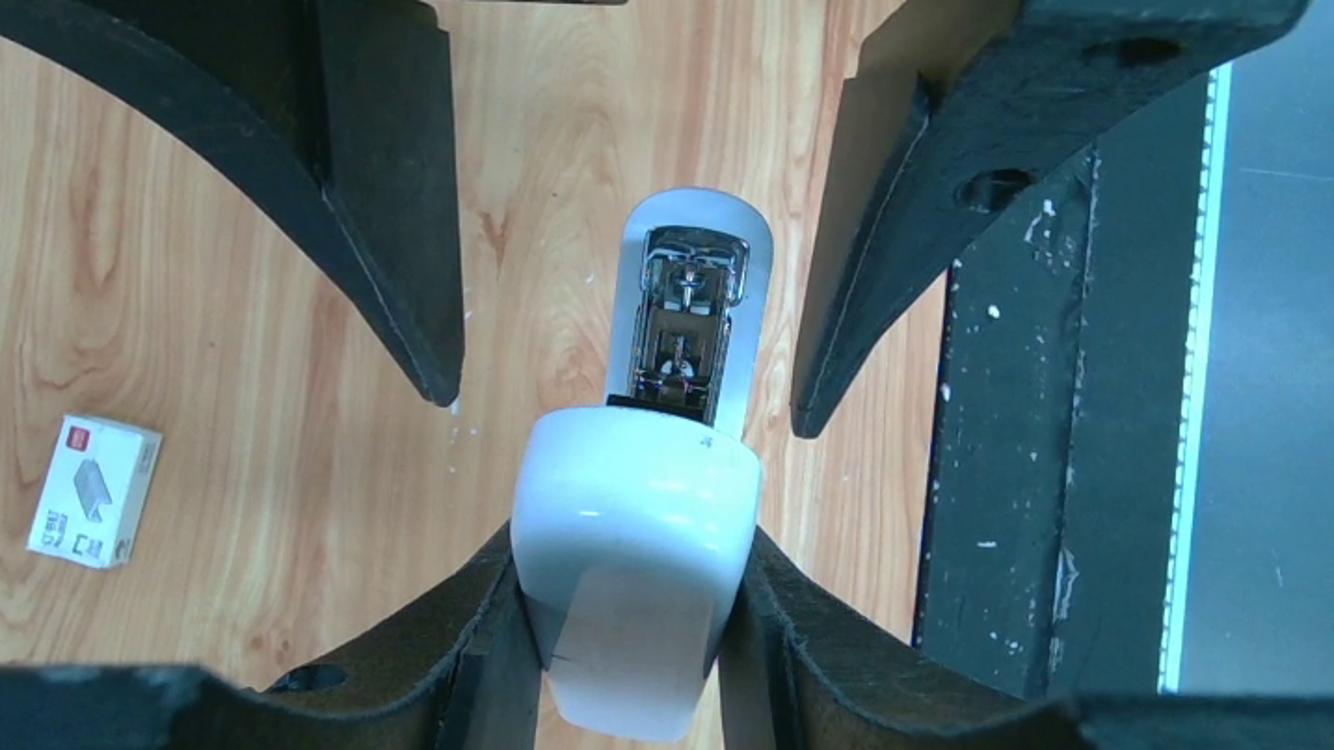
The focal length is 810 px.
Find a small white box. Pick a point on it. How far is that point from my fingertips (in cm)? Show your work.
Where the fingertips would meet: at (631, 524), depth ~ 14.9 cm
Small white box: at (106, 451), depth ~ 30.4 cm
Ahead = object depth - fingertip depth = 30.4 - 14.9 = 15.5 cm
Right of the fingertips ~ -20.1 cm
Down from the fingertips ~ -0.9 cm
Total distance = sqrt(ahead**2 + right**2 + down**2) = sqrt(15.5**2 + (-20.1)**2 + (-0.9)**2) = 25.4 cm
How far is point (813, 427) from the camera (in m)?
0.166
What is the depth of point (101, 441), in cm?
30.4
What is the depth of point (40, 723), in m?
0.032
